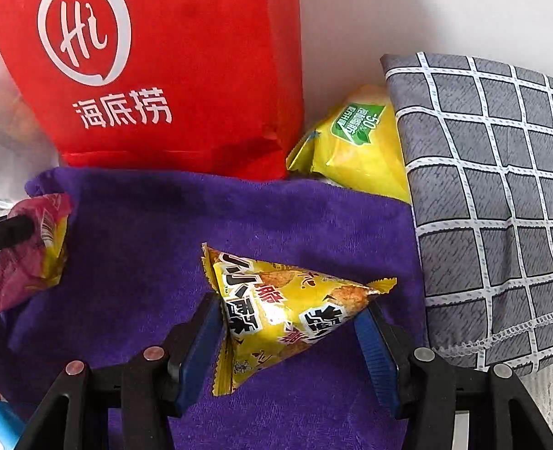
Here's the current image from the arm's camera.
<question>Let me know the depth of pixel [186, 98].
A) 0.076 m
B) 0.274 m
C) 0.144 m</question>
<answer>C) 0.144 m</answer>
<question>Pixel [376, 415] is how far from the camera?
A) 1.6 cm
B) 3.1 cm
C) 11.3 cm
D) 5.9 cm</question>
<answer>C) 11.3 cm</answer>
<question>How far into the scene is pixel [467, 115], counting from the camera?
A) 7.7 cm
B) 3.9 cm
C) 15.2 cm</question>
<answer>C) 15.2 cm</answer>
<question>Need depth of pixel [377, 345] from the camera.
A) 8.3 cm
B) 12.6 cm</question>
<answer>A) 8.3 cm</answer>
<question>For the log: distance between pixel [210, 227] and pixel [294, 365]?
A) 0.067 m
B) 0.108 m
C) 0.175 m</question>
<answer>B) 0.108 m</answer>
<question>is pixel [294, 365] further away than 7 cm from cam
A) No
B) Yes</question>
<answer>B) Yes</answer>
